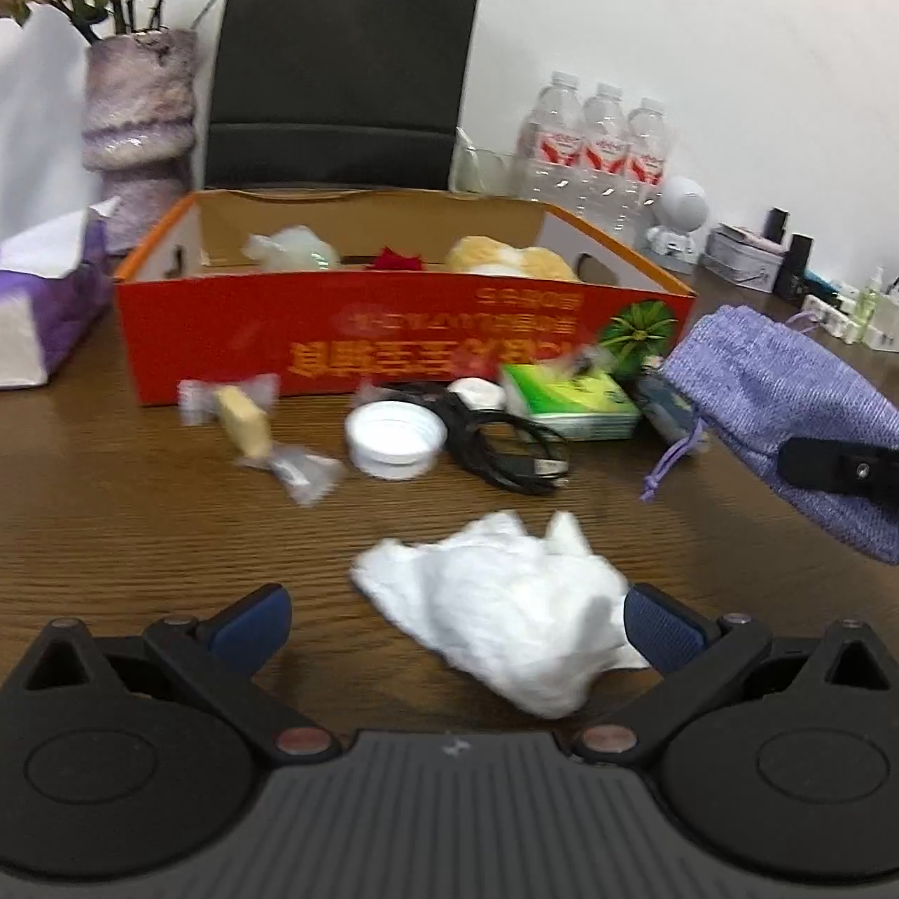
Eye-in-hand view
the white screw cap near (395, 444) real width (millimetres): 43
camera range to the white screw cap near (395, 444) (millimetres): 223
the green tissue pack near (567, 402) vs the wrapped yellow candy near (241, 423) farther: green tissue pack
